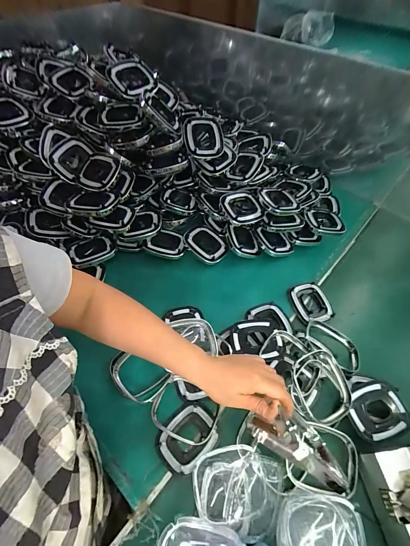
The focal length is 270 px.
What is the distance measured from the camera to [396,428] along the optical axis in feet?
1.57

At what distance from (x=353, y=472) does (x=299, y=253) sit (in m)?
0.47

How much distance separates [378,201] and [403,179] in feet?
0.52

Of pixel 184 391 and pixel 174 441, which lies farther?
pixel 184 391

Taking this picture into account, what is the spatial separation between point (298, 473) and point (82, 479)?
1.115 feet

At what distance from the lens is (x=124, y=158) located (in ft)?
2.23

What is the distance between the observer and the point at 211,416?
19.46 inches

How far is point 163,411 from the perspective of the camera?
0.50 m

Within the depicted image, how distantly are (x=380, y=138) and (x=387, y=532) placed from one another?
42.02 inches

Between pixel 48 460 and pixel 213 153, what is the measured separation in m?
0.69

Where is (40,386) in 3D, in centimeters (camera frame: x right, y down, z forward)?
(-15.9, 11.0, 25.9)

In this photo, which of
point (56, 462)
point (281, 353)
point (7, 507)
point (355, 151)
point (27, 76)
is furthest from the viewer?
point (355, 151)

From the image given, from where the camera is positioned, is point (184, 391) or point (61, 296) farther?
point (184, 391)

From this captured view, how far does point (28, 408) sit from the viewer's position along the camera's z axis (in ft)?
0.80

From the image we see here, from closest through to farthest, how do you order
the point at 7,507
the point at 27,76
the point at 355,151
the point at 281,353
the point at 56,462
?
1. the point at 7,507
2. the point at 56,462
3. the point at 281,353
4. the point at 27,76
5. the point at 355,151

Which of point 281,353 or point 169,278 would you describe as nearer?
point 281,353

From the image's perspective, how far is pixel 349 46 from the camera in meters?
1.88

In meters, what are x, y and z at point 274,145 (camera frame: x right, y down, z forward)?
(0.228, -0.419, 0.878)

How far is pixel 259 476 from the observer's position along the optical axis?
0.44 m

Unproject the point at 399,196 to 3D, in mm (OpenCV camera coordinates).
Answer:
(638, -253, 878)

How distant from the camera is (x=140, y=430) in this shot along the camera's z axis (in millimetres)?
486

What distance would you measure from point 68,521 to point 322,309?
1.900 ft

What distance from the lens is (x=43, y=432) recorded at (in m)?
0.26
